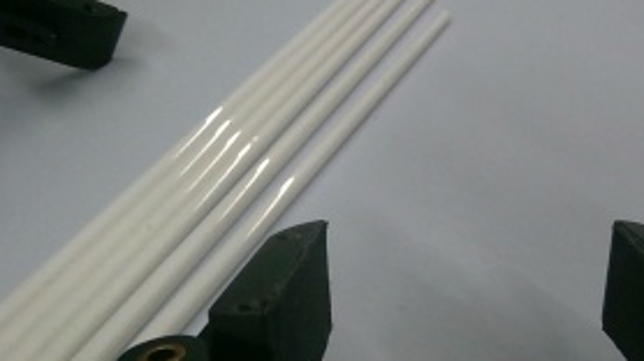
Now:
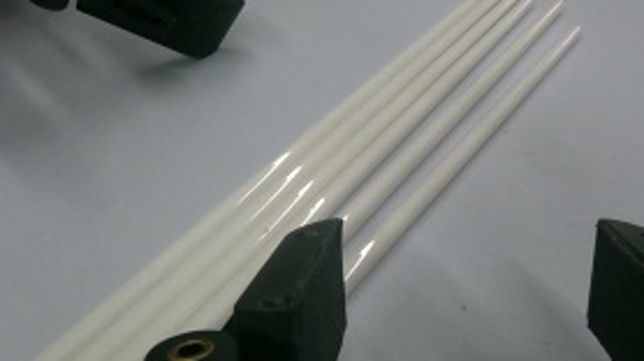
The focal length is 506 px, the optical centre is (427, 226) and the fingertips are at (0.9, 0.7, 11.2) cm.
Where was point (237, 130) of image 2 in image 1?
[130, 133]
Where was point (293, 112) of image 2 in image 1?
[182, 111]
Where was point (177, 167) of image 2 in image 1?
[73, 174]
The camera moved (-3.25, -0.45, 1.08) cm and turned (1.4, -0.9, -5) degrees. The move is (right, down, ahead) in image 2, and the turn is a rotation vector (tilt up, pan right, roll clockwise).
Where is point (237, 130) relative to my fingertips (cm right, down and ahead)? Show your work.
Match in image 1: (130, 133)
Lens distortion: small
With the camera's turn undone = (130, 133) rotated by (-1.4, 0.9, 5) degrees = (150, 122)
Disparity in x = 150 - 237 = -87 px
Pixels from centre = 150 - 427 = -277 px
Depth = (focal length * move right - pixels from centre * move ahead) / disparity = (506 * (-3.25) - (-277) * 1.08) / (-87) = (-1644.5 - (-299.16)) / (-87) = -1345.34 / (-87) = 15.5 cm
Right of the camera = (x - centre x) * depth / focal length = (237 - 427) * 15.5 / 506 = -5.8 cm
Down from the camera = (y - centre y) * depth / focal length = (130 - 226) * 15.5 / 506 = -2.9 cm
From the fingertips = (right, down, depth) - fingertips = (-5.8, -2.9, 15.5) - (0.9, 0.7, 11.2) = (-6.7, -3.6, 4.3) cm
Between the fingers? no
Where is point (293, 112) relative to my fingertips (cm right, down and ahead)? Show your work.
Match in image 1: (182, 111)
Lens distortion: small
With the camera's turn undone = (182, 111) rotated by (-1.4, 0.9, 5) degrees = (203, 104)
Disparity in x = 203 - 293 = -90 px
Pixels from centre = 203 - 427 = -224 px
Depth = (focal length * move right - pixels from centre * move ahead) / disparity = (506 * (-3.25) - (-224) * 1.08) / (-90) = (-1644.5 - (-241.92)) / (-90) = -1402.58 / (-90) = 15.6 cm
Right of the camera = (x - centre x) * depth / focal length = (293 - 427) * 15.6 / 506 = -4.1 cm
Down from the camera = (y - centre y) * depth / focal length = (112 - 226) * 15.6 / 506 = -3.5 cm
From the fingertips = (right, down, depth) - fingertips = (-4.1, -3.5, 15.6) - (0.9, 0.7, 11.2) = (-5.0, -4.2, 4.4) cm
Between the fingers? no
